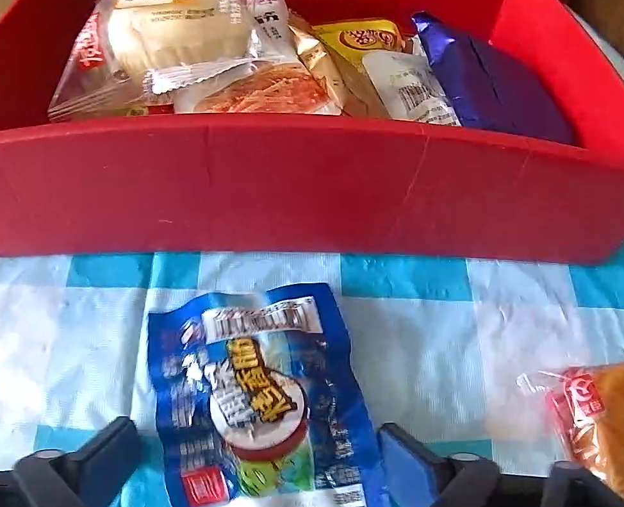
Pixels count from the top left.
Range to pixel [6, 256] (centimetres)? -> 17.5 cm
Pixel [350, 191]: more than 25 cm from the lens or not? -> no
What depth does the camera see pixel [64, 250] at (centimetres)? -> 17.7 cm
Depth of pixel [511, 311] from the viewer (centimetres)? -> 18.8 cm
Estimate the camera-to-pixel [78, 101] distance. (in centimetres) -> 15.7 cm
